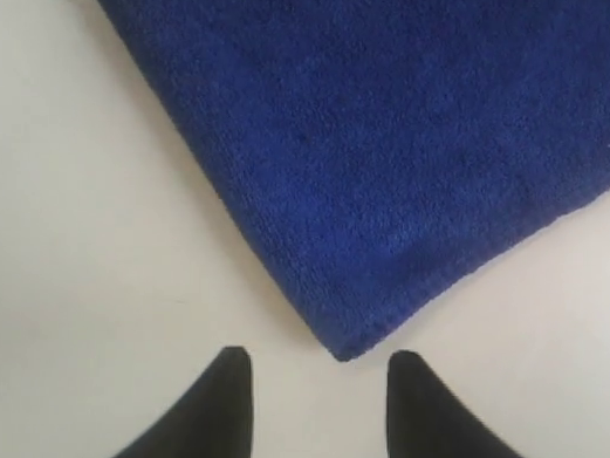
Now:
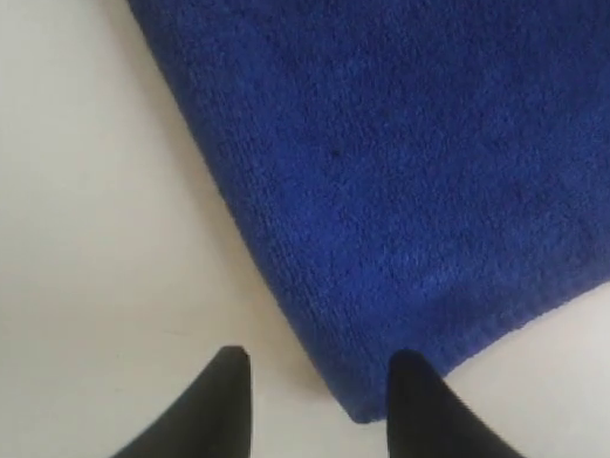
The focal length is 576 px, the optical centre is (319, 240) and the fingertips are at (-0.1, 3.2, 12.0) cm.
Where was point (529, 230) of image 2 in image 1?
[474, 188]
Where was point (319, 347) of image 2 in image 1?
[302, 299]
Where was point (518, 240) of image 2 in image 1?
[465, 198]
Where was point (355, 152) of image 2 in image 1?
[319, 135]
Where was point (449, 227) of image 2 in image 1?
[405, 192]
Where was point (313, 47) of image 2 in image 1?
[274, 49]
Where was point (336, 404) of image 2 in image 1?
[322, 348]
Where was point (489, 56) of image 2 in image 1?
[426, 43]
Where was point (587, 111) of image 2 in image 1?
[515, 82]
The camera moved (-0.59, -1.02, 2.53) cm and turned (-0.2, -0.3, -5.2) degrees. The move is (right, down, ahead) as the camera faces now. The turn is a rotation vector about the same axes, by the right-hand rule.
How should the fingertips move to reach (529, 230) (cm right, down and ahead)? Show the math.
Match in image 1: (474, 188)
Lens distortion: small
Corrected for the turn = (474, 188) rotated by (0.2, 0.3, 5.2) degrees = (481, 200)
Parallax in x = 481 − 529 = -48 px
Pixels from centre = 481 − 319 = 162 px
Depth = (focal length × move right − pixels from centre × move ahead) ÷ parallax = (576 × (-0.59) − 162 × 2.53) ÷ (-48) = (-339.84 − 409.86) ÷ (-48) = -749.7 ÷ (-48) = 15.6 cm
Right of the camera = (x − centre x) × depth ÷ focal length = (529 − 319) × 15.6 ÷ 576 = 5.7 cm
Down from the camera = (y − centre y) × depth ÷ focal length = (230 − 240) × 15.6 ÷ 576 = -0.3 cm
From the fingertips = (right, down, depth) − fingertips = (5.7, -0.3, 15.6) − (-0.1, 3.2, 12.0) = (5.8, -3.5, 3.6) cm
Between the fingers? no
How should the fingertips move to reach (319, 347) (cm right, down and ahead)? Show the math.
Match in image 1: (302, 299)
Lens distortion: small
Corrected for the turn = (302, 299) rotated by (0.2, 0.3, 5.2) degrees = (300, 295)
Parallax in y = 295 − 347 = -52 px
Pixels from centre = 295 − 240 = 55 px
Depth = (focal length × move down − pixels from centre × move ahead) ÷ parallax = (576 × (-1.02) − 55 × 2.53) ÷ (-52) = (-587.52 − 139.15) ÷ (-52) = -726.67 ÷ (-52) = 14.0 cm
Right of the camera = (x − centre x) × depth ÷ focal length = (319 − 319) × 14.0 ÷ 576 = 0.0 cm
Down from the camera = (y − centre y) × depth ÷ focal length = (347 − 240) × 14.0 ÷ 576 = 2.6 cm
From the fingertips = (right, down, depth) − fingertips = (0.0, 2.6, 14.0) − (-0.1, 3.2, 12.0) = (0.1, -0.6, 2.0) cm
Between the fingers? no
